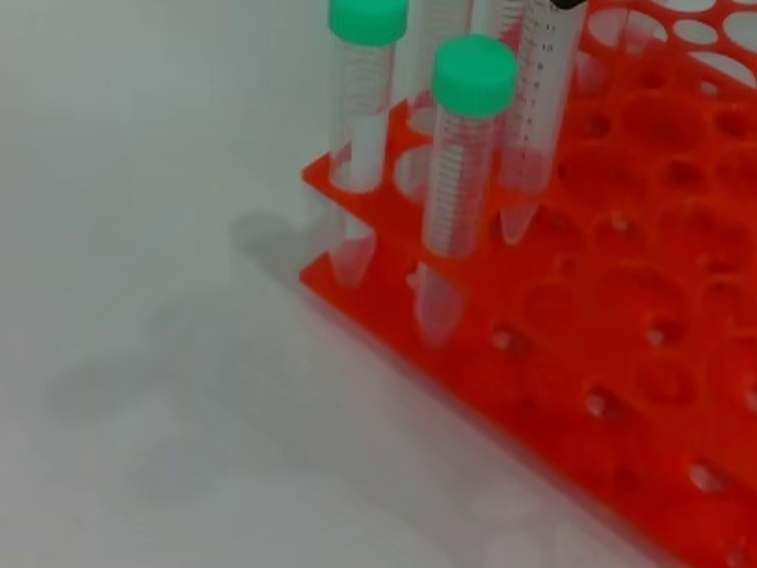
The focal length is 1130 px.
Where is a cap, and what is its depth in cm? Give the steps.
Position in the image: (477, 66)
Edges: (433, 71), (516, 81)
Size in pixels = √((516 - 433)² + (81 - 71)²) = 84 px
Real size ≈ 2.0 cm
Distance = focal length × real size / size in pixels = 1130 × 2.0 / 84 = 26.9 cm
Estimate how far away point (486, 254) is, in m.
0.32
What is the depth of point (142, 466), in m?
0.31
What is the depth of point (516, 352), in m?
0.34
